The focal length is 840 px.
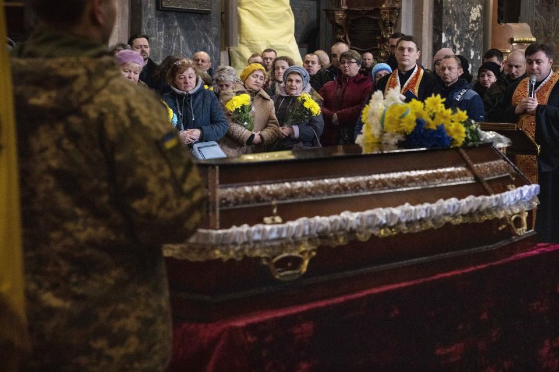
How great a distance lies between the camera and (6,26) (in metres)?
1.87

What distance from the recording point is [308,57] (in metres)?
9.57

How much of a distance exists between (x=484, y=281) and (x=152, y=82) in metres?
4.34

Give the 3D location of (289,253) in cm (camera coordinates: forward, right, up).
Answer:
(287, 3, -23)

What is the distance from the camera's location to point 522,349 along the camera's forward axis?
3719 millimetres

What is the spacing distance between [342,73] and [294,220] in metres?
5.13

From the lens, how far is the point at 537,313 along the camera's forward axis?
12.5 ft

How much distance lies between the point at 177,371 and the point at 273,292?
417mm

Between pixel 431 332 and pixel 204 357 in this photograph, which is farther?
pixel 431 332

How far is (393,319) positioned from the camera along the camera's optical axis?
10.6 feet

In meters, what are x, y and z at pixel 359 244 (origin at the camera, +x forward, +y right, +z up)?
(3.11, 0.30, -0.22)

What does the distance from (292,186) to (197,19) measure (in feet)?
22.8

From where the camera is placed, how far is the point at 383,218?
121 inches

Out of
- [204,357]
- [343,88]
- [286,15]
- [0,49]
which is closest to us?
[0,49]

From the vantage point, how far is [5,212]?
5.81 feet

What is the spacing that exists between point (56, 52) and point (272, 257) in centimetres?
122

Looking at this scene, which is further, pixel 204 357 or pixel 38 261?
pixel 204 357

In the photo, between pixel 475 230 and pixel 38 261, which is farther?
pixel 475 230

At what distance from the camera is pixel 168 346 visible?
204 centimetres

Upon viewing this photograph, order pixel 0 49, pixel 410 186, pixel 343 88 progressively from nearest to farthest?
pixel 0 49, pixel 410 186, pixel 343 88

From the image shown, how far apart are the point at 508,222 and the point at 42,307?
238cm

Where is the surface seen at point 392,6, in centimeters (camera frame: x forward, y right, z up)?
(1282, 173, 276)

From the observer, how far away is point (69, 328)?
189 centimetres
